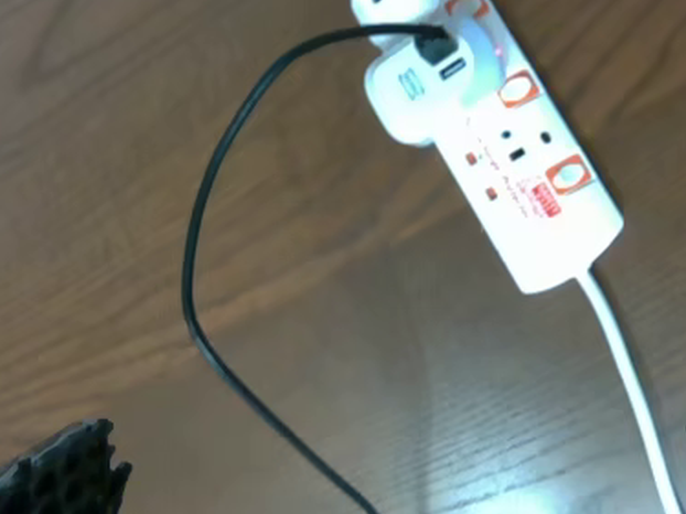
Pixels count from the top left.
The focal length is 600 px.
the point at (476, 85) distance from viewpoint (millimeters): 287
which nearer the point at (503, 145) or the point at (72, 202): point at (503, 145)
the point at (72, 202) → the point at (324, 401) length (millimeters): 239
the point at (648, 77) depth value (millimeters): 308
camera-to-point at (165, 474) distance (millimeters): 437
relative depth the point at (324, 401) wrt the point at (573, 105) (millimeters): 67
